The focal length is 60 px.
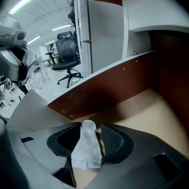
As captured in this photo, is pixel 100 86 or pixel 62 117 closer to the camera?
pixel 100 86

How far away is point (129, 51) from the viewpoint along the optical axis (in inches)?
2.75

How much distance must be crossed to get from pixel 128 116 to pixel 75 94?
112 mm

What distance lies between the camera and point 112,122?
107 mm

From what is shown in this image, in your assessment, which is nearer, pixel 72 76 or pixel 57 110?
pixel 57 110

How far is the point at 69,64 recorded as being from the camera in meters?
0.827

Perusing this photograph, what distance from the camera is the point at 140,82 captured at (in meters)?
0.094

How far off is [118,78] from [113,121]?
0.087 meters

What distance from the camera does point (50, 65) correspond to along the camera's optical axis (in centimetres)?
169.9

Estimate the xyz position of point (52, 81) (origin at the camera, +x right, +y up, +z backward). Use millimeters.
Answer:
(-1172, 374, -1323)

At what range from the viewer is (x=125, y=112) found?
0.105 metres

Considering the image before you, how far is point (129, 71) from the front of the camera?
81mm

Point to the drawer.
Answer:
[148, 111]

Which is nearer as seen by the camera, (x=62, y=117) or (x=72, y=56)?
(x=62, y=117)

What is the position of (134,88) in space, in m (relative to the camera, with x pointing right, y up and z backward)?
(0.083, 0.014, -0.101)

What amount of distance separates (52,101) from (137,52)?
19.4 centimetres

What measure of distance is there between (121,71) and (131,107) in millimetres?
77

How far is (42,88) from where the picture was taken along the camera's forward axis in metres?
1.144
